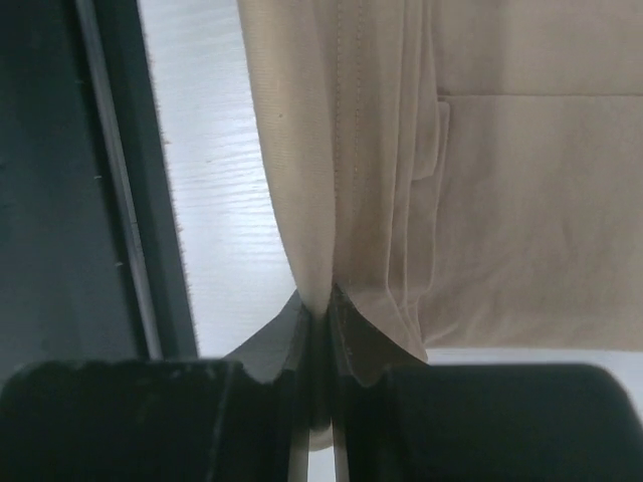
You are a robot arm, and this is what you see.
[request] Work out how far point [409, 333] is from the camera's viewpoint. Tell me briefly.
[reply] The distance between the lens and point [409, 333] is 17.5 cm.
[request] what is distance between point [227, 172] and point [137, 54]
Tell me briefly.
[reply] The estimated distance from point [137, 54] to point [227, 172] is 7.0 cm.
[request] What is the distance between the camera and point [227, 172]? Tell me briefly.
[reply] From the lens, point [227, 172] is about 19.1 cm away.
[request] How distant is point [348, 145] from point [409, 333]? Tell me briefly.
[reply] A straight line from point [409, 333] to point [348, 145] would be 8.8 cm long.
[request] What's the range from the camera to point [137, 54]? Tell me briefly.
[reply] From where the picture was taken, point [137, 54] is about 18.5 cm away.
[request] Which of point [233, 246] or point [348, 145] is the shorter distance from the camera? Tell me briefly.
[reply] Between point [233, 246] and point [348, 145], the one more in the foreground is point [348, 145].
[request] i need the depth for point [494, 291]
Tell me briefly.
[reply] Point [494, 291] sits 17.7 cm from the camera.
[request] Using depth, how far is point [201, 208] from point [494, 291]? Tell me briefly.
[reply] As the crow flies, point [201, 208] to point [494, 291] is 15.0 cm.
